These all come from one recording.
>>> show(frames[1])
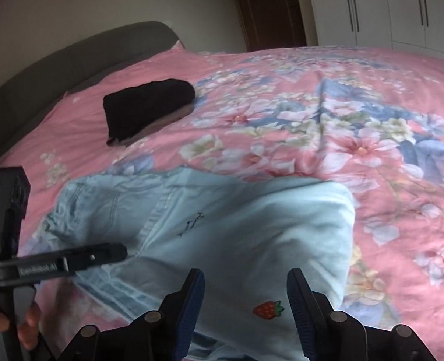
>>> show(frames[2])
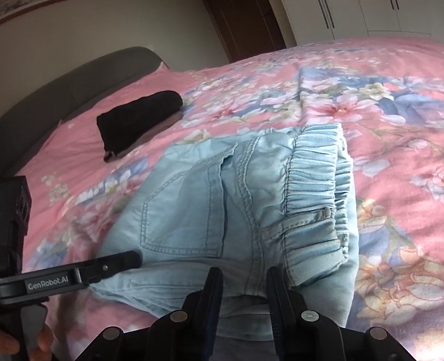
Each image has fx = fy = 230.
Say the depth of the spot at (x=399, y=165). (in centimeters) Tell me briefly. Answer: The camera is 15.4 cm from the spot at (x=399, y=165).
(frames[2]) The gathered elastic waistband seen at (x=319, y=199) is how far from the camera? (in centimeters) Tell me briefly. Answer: Close to 12.5 cm.
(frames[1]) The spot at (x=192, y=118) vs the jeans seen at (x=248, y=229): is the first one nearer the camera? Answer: no
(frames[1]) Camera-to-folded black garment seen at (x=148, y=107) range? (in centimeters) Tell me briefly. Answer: 53.6 cm.
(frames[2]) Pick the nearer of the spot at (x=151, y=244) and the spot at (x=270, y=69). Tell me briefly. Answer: The spot at (x=151, y=244).
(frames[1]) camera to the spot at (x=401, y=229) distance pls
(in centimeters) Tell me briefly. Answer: 15.6 cm or so.
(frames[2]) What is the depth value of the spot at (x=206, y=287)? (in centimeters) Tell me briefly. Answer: 9.7 cm or so.
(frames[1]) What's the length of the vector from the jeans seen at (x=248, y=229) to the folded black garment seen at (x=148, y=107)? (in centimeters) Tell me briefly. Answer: They're about 46.9 cm apart.
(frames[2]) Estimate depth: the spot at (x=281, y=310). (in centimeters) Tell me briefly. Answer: Roughly 7.8 cm from the viewpoint.
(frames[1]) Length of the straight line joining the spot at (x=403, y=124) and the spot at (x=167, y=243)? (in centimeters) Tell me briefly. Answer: I get 39.6 cm.
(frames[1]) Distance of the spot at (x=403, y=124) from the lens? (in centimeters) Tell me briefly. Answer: 27.9 cm, roughly.
